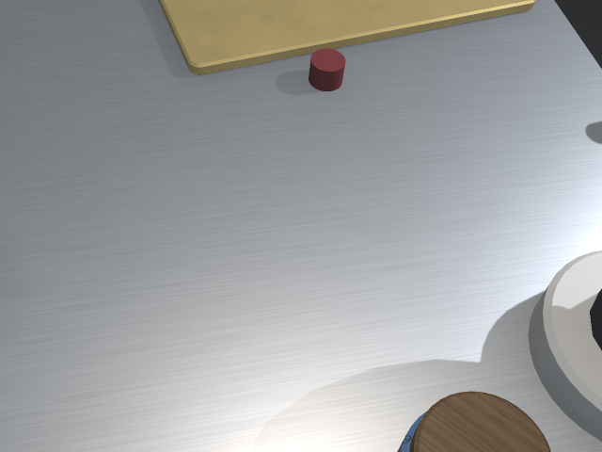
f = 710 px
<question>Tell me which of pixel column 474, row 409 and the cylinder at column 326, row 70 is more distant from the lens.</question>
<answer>It's the cylinder at column 326, row 70.</answer>
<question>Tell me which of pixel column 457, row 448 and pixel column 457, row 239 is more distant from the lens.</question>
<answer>It's pixel column 457, row 239.</answer>
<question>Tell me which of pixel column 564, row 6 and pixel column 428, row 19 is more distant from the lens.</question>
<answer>It's pixel column 564, row 6.</answer>
